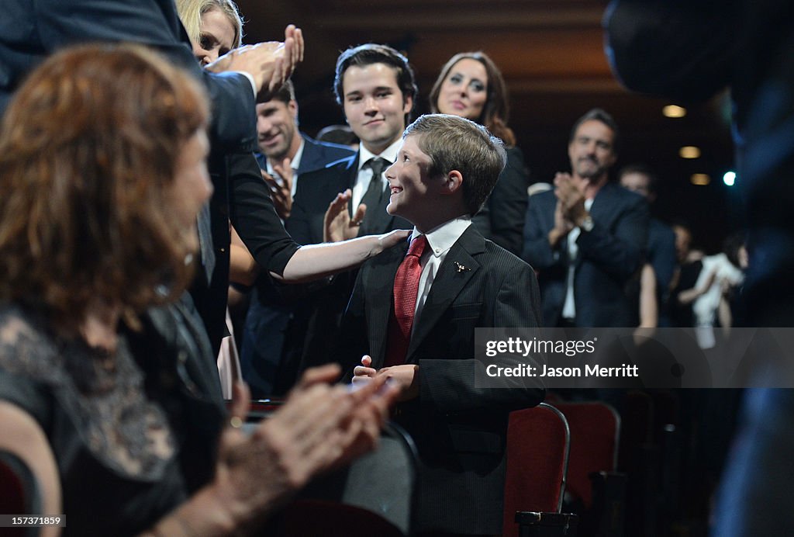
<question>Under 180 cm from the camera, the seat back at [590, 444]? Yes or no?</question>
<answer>No.</answer>
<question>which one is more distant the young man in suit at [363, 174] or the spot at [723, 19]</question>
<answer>The young man in suit at [363, 174] is the farther one.</answer>
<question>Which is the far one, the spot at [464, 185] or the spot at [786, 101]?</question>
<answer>Looks like the spot at [464, 185].</answer>
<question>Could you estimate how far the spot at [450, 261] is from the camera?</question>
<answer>That's 330 cm.</answer>
